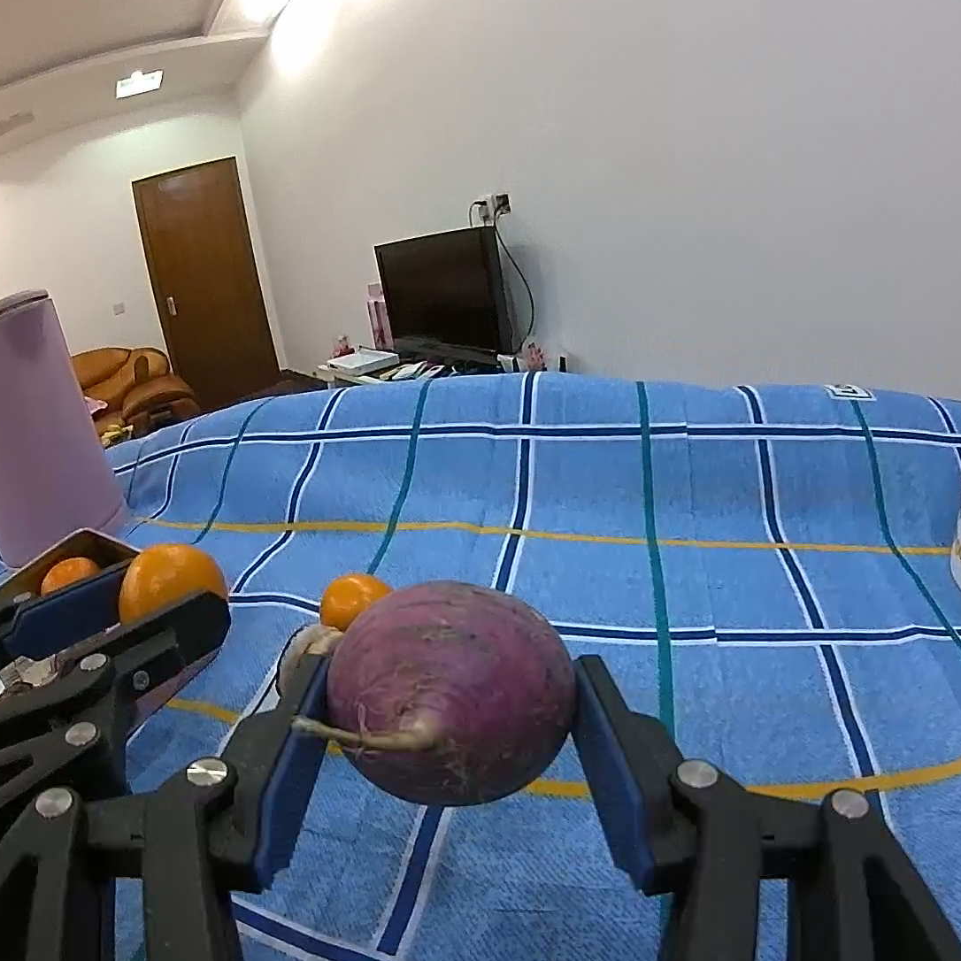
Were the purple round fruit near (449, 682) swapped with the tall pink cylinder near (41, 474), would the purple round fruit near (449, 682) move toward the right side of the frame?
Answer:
No.
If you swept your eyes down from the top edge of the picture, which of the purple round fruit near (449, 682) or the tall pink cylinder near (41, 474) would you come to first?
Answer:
The tall pink cylinder.
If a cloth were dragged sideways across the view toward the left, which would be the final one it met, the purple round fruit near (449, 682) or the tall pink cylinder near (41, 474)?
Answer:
The tall pink cylinder.
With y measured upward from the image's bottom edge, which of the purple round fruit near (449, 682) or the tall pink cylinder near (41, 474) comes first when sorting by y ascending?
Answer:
The purple round fruit.
